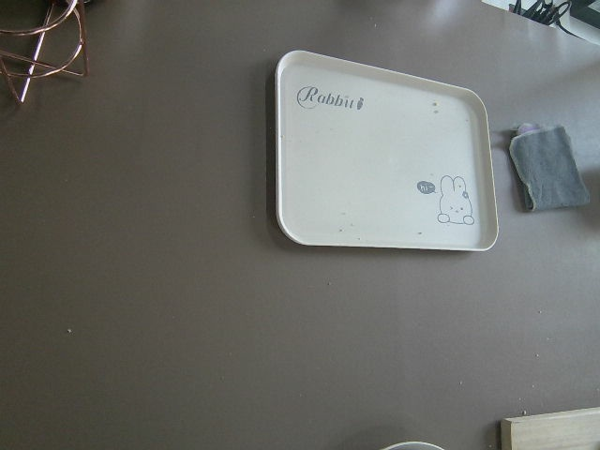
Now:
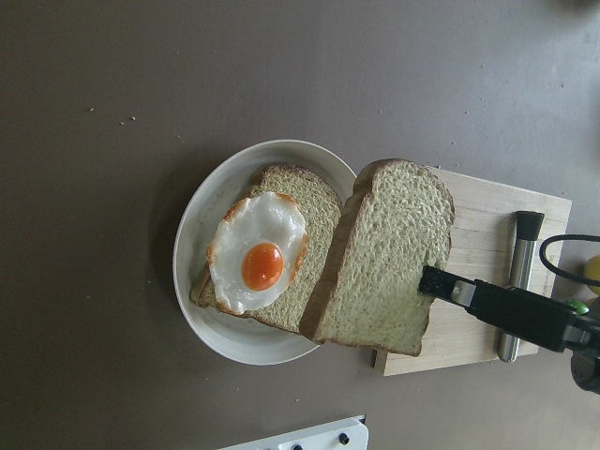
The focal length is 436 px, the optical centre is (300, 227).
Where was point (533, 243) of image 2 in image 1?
out of view
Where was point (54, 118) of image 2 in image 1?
out of view
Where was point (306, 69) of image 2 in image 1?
[394, 374]
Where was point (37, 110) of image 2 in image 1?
out of view
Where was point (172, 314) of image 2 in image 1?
out of view
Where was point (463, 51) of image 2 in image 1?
[518, 306]
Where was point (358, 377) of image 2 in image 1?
out of view
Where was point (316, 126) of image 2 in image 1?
[411, 417]
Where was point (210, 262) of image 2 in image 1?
out of view
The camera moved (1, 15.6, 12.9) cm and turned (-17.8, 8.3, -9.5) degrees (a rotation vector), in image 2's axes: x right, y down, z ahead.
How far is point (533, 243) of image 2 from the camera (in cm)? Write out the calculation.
In image 1: out of view, so can't triangulate
Estimated depth ≈ 56.1 cm
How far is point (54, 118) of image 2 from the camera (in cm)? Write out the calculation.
In image 1: out of view, so can't triangulate
Estimated depth ≈ 29.4 cm
